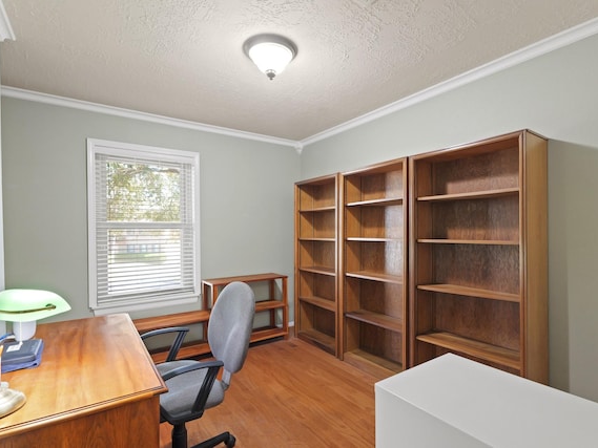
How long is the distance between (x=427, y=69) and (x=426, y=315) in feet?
6.26

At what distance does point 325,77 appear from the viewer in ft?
8.40

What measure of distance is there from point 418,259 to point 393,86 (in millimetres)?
1426

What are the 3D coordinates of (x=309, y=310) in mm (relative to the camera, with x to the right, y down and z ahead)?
(131, 1046, 4072)

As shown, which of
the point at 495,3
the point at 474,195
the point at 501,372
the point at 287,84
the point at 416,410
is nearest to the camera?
the point at 416,410

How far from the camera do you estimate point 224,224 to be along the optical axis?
153 inches

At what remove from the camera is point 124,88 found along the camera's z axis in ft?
9.14

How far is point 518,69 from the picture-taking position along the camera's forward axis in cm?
226

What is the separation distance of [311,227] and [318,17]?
8.34ft

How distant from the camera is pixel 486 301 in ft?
8.09

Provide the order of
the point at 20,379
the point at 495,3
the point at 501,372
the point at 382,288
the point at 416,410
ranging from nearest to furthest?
1. the point at 416,410
2. the point at 501,372
3. the point at 20,379
4. the point at 495,3
5. the point at 382,288

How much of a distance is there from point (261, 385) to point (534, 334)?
2.07 meters

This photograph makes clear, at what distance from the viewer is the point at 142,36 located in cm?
205

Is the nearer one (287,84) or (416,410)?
(416,410)

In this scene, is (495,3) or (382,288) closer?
(495,3)

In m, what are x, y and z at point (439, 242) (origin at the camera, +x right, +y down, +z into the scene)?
(1.08, 0.14, 2.53)

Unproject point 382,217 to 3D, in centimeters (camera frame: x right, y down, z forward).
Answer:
(83, -6, 331)

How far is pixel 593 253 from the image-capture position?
1930mm

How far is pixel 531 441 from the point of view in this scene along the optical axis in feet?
1.73

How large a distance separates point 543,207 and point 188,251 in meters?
3.18

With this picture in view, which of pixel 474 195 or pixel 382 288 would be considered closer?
pixel 474 195

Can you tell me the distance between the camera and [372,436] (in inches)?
83.5

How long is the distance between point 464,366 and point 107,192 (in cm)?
335
